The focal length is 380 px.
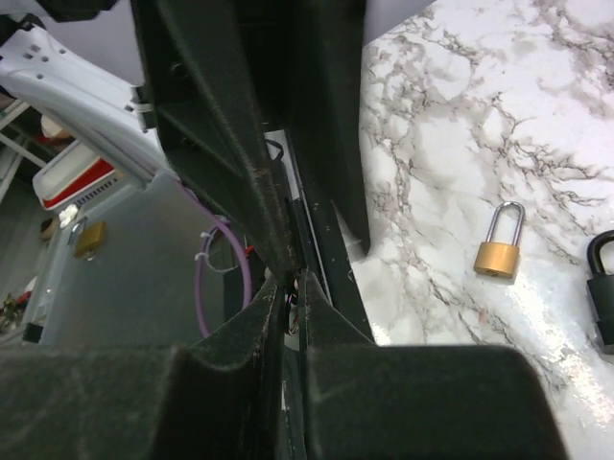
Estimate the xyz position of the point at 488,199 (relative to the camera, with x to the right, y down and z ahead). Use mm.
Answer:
(167, -30, 350)

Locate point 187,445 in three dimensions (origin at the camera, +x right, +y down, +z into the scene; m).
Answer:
(-0.012, 0.021, 0.037)

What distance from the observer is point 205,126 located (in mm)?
134

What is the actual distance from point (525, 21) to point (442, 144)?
0.642ft

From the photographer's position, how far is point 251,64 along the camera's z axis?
146 mm

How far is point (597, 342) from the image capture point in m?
0.255

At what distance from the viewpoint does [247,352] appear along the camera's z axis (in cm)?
7.5

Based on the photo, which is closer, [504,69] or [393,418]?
[393,418]

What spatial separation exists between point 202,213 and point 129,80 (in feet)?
0.844

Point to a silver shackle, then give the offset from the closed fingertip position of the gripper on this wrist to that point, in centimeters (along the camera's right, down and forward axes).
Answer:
(519, 226), offset (18.5, -2.4, 16.9)

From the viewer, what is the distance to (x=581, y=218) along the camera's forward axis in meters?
0.301

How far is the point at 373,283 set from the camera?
0.366 meters

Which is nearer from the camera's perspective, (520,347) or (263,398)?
(263,398)

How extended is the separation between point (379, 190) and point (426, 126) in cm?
9.7

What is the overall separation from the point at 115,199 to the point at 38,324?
26.1 cm

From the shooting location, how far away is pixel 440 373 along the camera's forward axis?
0.106 feet

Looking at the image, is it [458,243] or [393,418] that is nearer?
[393,418]

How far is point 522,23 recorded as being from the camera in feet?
1.468

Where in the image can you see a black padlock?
(603, 298)
